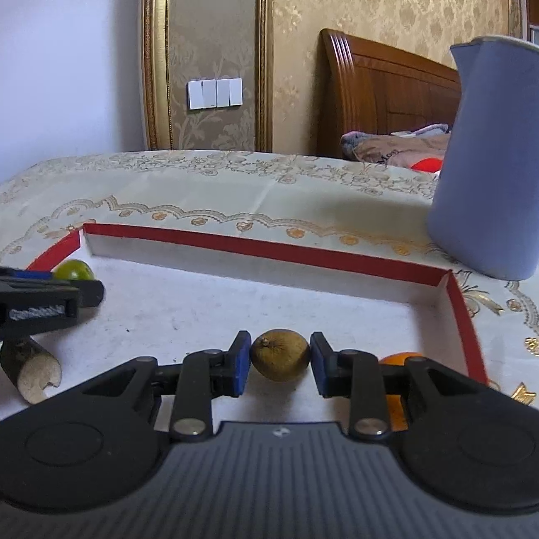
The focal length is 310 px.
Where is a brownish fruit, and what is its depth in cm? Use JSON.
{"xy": [280, 355], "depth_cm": 13.1}
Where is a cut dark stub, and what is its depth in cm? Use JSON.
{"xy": [30, 369], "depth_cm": 12.5}
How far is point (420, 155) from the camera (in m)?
0.912
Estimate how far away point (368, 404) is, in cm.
6.5
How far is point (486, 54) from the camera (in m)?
0.187
